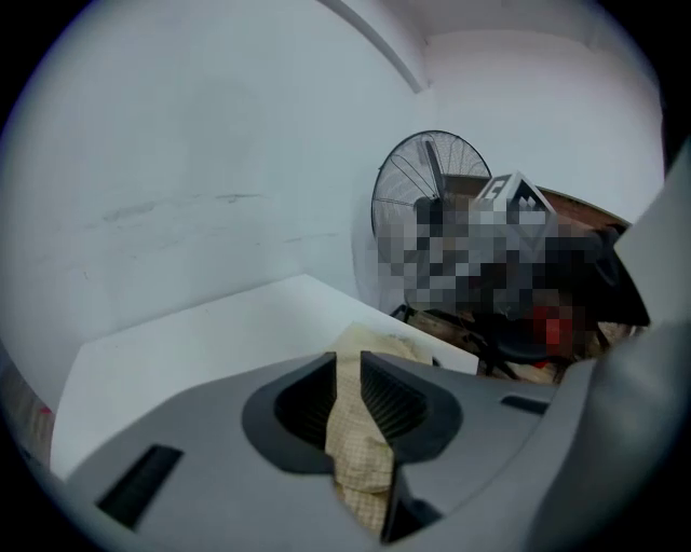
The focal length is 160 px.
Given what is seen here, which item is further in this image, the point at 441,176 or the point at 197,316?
the point at 441,176

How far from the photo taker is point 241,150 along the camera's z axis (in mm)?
334

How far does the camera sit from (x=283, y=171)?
447 millimetres

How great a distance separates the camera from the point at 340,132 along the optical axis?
0.538m

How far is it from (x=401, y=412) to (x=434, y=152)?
2.790ft

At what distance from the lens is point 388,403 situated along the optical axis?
7.8cm

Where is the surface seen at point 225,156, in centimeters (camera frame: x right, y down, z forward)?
(-32.2, -31.9, 31.1)

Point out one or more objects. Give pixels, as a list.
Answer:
- cloth [363,438]

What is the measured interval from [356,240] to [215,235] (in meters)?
0.598

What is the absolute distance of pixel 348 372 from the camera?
22.4 centimetres

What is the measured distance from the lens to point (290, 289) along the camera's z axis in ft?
1.654

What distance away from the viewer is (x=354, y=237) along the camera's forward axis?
78.1 cm

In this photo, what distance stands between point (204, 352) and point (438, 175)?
3.211 feet

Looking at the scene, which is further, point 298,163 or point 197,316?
point 298,163

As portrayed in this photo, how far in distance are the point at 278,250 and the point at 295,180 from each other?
0.245 metres

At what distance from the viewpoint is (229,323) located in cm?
32.9

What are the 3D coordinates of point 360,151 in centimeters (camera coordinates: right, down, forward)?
(6.2, -59.2, 65.1)

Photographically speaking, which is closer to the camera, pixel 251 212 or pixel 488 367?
pixel 251 212
